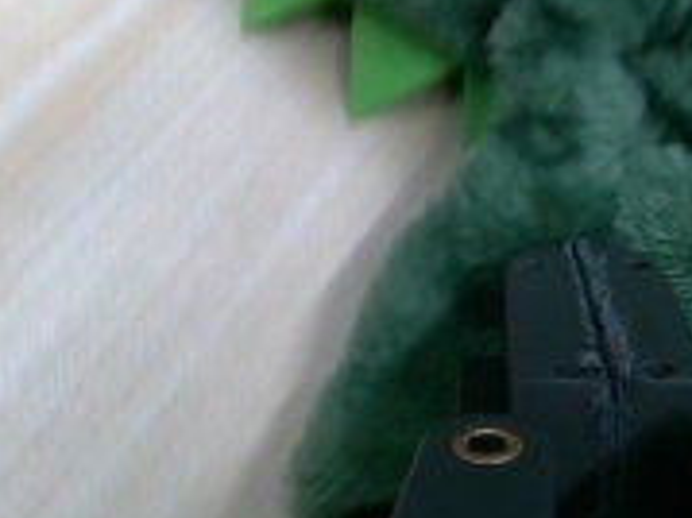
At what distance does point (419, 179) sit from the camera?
0.417 ft

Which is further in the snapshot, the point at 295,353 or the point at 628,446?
the point at 295,353

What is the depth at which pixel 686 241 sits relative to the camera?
0.307 feet

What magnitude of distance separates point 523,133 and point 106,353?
6.1 centimetres

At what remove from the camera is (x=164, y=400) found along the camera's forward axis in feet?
0.374

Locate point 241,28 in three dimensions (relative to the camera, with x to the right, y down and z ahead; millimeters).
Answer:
(-16, -36, 136)

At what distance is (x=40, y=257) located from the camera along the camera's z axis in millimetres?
121

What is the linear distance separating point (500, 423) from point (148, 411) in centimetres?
5.9

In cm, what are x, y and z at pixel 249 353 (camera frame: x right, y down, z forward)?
(-1.2, 1.3, 11.7)

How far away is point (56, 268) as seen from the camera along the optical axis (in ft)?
0.395

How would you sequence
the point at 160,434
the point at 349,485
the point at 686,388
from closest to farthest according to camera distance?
the point at 686,388, the point at 349,485, the point at 160,434

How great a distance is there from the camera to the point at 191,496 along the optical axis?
0.359 ft

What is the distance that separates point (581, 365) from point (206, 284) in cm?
6.1

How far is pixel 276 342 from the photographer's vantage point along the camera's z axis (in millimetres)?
117

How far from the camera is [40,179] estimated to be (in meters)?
0.125

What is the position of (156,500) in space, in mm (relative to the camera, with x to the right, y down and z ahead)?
(-23, 30, 109)

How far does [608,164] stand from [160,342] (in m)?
0.063

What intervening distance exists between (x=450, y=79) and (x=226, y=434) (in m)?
0.063

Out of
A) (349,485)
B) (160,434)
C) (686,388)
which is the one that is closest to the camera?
(686,388)

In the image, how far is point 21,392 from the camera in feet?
0.374

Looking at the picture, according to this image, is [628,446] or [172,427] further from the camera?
[172,427]

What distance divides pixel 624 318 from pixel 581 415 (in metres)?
0.013
